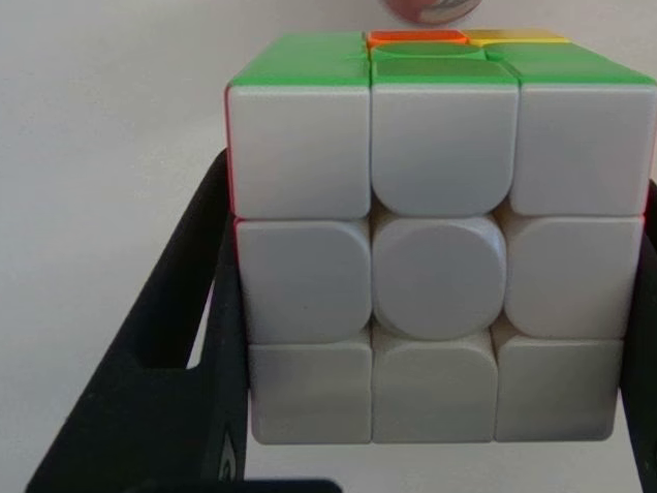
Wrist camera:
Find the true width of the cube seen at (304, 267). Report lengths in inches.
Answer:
Roughly 0.8 inches.
